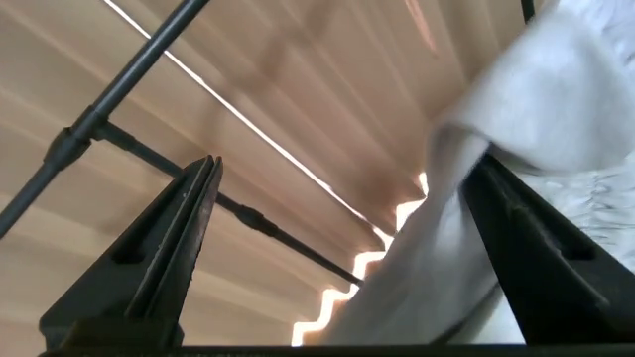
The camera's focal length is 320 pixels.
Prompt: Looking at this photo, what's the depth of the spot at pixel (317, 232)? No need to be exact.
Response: ~1.13 metres.

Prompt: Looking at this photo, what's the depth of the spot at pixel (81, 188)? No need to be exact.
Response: ~0.67 metres.

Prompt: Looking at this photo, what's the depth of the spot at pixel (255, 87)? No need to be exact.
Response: ~0.77 metres.

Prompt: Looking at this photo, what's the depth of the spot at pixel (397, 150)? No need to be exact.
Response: ~1.11 metres.

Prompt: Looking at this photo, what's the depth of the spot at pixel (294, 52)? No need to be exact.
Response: ~0.77 metres.

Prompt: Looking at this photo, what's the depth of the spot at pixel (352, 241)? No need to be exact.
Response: ~1.22 metres.

